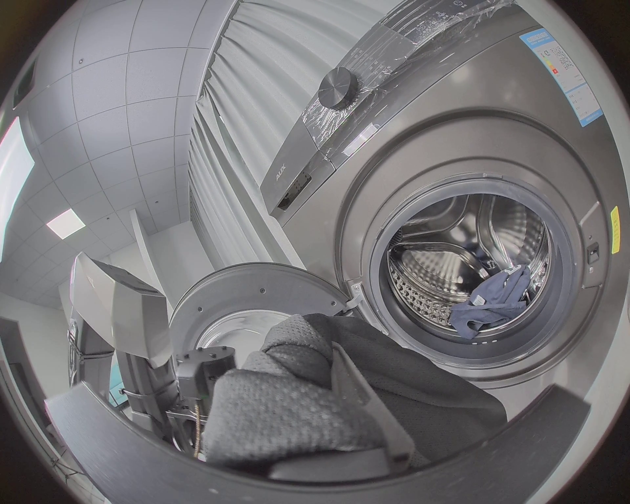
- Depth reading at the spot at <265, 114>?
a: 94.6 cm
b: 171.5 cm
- a
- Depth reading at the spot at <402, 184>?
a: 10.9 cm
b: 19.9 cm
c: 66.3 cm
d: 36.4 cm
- b
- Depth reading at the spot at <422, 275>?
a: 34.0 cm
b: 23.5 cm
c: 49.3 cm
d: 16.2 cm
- c
